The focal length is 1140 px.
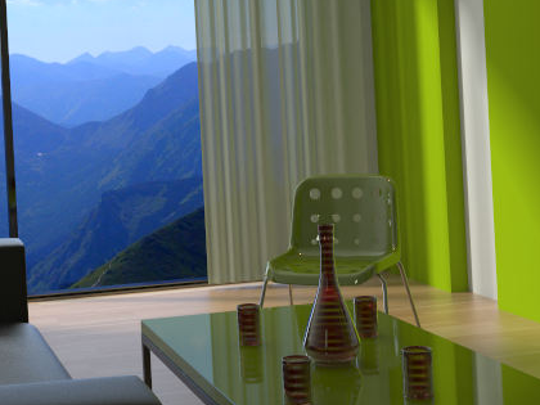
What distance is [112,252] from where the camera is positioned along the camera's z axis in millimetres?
12796

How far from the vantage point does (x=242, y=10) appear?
21.7 feet

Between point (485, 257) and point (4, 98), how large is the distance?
2.78 m

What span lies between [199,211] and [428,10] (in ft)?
22.5

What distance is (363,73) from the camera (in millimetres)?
6999

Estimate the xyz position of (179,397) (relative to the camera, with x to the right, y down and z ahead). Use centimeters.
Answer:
(-34, 73, 435)

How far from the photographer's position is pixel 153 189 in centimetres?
1277

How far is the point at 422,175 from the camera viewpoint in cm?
650

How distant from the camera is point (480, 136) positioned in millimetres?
6041

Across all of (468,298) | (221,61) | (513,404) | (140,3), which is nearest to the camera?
(513,404)

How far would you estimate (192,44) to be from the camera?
41.4 ft

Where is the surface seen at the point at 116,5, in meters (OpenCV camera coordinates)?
(-1.71, -2.20, 12.54)

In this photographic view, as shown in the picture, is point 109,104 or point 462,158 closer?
point 462,158

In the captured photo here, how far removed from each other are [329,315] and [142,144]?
961cm

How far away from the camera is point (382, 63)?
6.88m

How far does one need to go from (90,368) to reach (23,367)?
153 cm

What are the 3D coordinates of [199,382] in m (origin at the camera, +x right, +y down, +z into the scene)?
(-0.20, 0.51, 3.29)

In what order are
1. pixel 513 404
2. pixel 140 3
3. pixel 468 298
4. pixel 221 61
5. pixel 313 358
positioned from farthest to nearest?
pixel 140 3, pixel 221 61, pixel 468 298, pixel 313 358, pixel 513 404

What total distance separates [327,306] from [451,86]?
3.16 meters

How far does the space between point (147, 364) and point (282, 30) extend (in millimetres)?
3130

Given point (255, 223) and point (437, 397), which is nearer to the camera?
point (437, 397)

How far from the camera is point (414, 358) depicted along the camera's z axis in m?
2.94

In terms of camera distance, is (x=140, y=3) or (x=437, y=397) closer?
(x=437, y=397)
